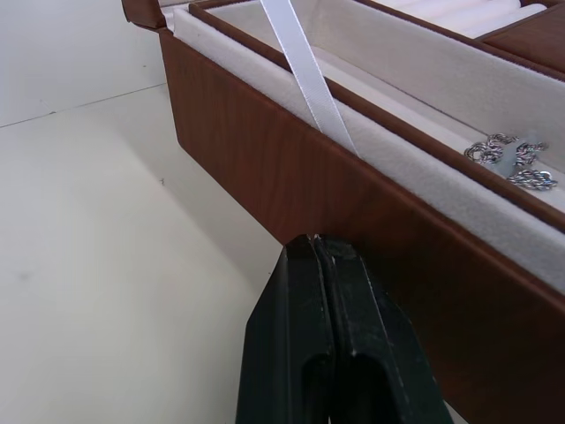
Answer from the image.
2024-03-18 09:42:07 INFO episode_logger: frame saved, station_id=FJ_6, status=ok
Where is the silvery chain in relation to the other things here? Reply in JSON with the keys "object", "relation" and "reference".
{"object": "silvery chain", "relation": "in", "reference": "open brown box"}

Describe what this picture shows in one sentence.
A dark gripper is up against the side of an open reddish-brown box with a pale lining, which has a silvery chain in it and stands on a white surface.

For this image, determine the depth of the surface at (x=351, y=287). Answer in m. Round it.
0.07 m

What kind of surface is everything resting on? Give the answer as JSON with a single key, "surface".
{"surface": "plain white or off-white surface"}

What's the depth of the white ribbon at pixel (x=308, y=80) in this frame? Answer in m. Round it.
0.08 m

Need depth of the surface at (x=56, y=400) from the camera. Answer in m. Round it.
0.08 m

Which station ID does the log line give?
The station ID in the log line is FJ_6.

